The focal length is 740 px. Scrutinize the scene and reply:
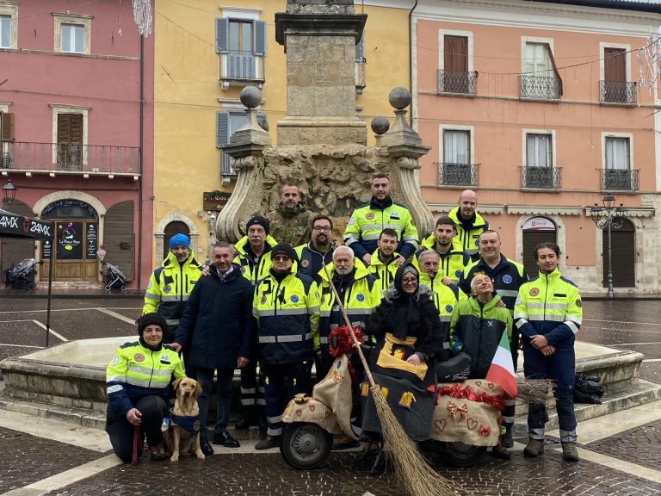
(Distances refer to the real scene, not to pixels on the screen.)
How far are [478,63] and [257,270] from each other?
25996mm

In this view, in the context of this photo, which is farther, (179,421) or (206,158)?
(206,158)

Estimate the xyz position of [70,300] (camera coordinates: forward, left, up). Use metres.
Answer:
(22.64, 7.94, -1.61)

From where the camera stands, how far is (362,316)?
5738mm

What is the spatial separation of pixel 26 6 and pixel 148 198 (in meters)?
8.27

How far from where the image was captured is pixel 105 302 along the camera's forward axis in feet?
73.3

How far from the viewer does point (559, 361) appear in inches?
222

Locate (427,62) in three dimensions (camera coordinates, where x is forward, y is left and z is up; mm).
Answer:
(30172, -3933, 7534)

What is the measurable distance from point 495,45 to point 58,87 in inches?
681

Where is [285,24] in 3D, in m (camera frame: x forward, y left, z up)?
(9.24, 0.56, 2.78)

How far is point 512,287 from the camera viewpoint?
6.09 m

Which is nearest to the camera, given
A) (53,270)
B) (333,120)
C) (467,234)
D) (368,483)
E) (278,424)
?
(368,483)

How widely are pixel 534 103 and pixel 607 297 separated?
28.4 feet

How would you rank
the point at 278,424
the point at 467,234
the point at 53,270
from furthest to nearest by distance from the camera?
the point at 53,270, the point at 467,234, the point at 278,424

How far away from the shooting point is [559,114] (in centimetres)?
3097

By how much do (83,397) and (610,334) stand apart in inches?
432

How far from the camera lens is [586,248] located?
101 ft

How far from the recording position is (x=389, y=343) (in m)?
5.24

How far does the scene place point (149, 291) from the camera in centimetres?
641

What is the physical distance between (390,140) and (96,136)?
2172 centimetres

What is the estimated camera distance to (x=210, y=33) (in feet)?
94.5

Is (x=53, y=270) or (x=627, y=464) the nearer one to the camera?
(x=627, y=464)
